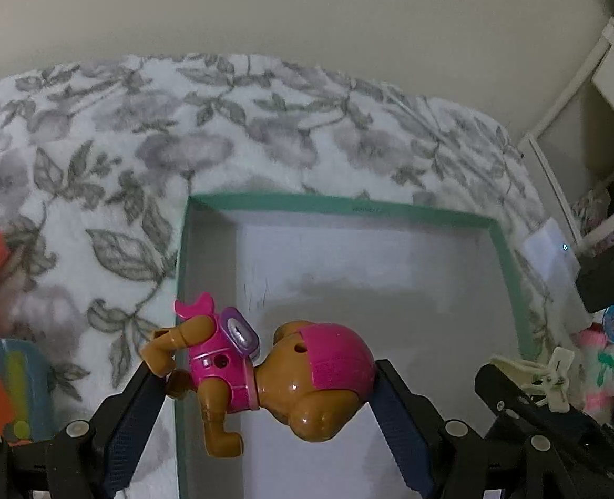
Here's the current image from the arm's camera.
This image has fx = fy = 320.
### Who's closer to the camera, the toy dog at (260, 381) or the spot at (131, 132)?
the toy dog at (260, 381)

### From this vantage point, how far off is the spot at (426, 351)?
about 19 centimeters

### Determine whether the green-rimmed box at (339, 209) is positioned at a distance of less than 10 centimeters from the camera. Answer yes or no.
no

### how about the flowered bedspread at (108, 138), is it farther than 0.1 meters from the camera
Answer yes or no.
yes

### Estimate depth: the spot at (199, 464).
about 13 centimeters

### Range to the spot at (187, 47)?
about 29 centimeters

